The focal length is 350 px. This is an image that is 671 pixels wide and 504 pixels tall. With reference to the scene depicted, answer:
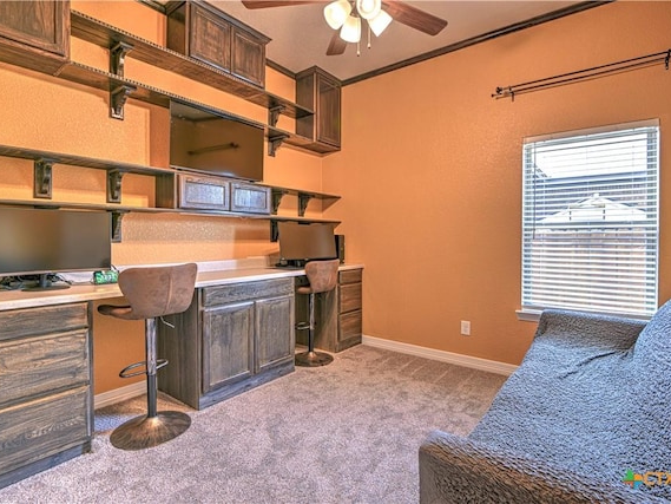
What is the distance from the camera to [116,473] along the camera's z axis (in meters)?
1.77

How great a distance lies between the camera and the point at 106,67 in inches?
97.1

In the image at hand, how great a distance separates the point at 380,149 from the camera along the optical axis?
3743 mm

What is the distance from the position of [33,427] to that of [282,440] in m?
1.23

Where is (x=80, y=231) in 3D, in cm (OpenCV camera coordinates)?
(-159, -13, 222)

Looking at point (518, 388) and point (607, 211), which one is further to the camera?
point (607, 211)

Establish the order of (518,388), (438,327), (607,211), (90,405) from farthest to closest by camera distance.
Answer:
1. (438,327)
2. (607,211)
3. (90,405)
4. (518,388)

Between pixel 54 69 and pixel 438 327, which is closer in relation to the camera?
pixel 54 69

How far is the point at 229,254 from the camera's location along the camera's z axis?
3.29 meters

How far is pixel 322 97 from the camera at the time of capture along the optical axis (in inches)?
151

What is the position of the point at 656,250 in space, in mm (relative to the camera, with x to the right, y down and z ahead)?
(2217, -8, 2339)

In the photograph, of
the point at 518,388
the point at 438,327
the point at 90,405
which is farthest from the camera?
the point at 438,327

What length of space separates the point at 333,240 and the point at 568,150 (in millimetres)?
2296

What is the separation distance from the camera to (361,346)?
382cm

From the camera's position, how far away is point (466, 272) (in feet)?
10.4

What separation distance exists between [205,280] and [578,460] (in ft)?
7.41

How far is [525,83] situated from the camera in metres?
2.85

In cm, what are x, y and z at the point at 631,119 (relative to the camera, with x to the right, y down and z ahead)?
(210, -93, 240)

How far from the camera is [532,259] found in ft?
9.35

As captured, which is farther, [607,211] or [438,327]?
[438,327]

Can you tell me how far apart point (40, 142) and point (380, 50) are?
9.23 ft

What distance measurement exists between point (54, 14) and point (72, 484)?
250cm

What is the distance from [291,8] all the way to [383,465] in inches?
128
